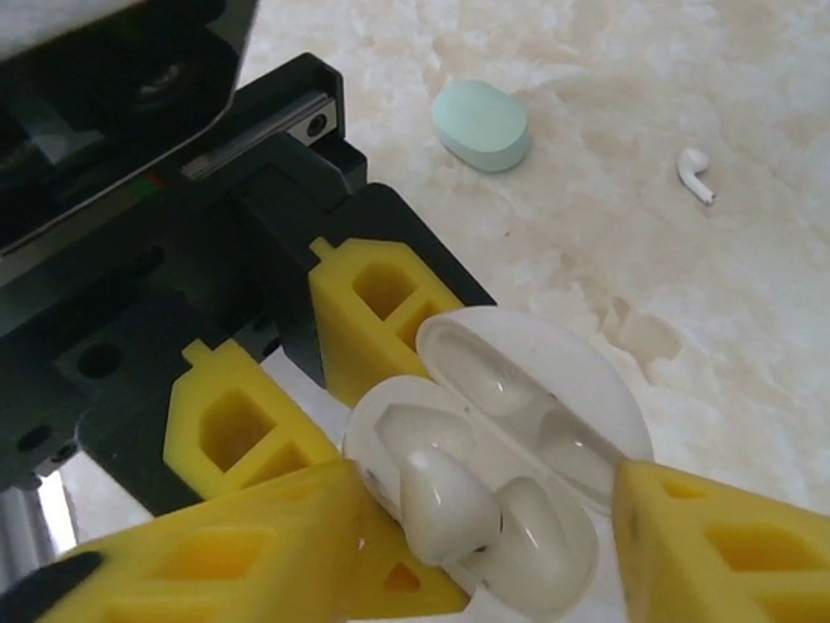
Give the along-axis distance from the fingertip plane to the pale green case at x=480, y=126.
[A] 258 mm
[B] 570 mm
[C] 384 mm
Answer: A
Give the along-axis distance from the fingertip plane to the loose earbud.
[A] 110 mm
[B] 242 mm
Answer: B
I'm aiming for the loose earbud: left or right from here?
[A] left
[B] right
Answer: B
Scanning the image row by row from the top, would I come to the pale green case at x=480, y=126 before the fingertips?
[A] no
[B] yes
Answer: B
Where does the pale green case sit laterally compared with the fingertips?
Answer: left: 2 mm
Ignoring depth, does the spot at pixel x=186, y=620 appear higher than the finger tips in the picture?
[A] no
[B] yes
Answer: A
